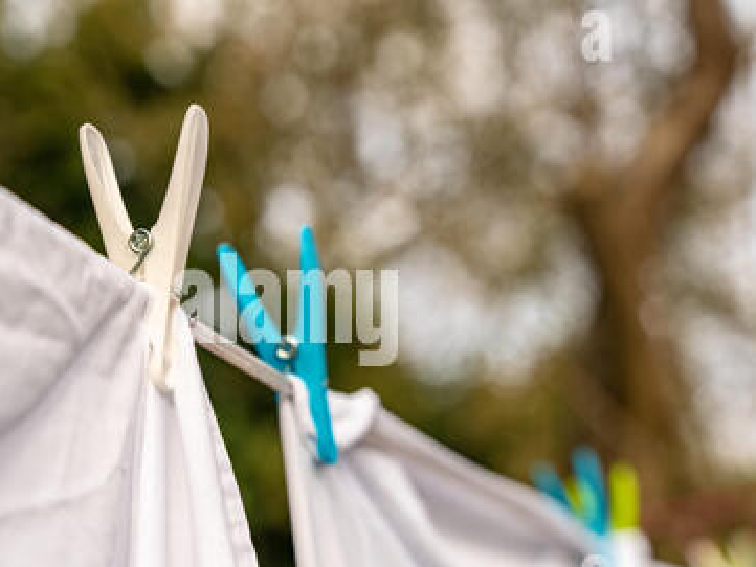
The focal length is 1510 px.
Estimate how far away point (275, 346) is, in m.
0.50
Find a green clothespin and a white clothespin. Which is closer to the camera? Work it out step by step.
Green clothespin: pixel (623, 496), depth ≈ 79.8 cm
White clothespin: pixel (162, 237), depth ≈ 43.5 cm
Compare the depths: 43.5 < 79.8
Answer: white clothespin
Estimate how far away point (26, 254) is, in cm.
38.5
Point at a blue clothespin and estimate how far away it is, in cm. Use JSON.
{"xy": [296, 344], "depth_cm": 50.6}
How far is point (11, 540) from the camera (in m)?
0.38
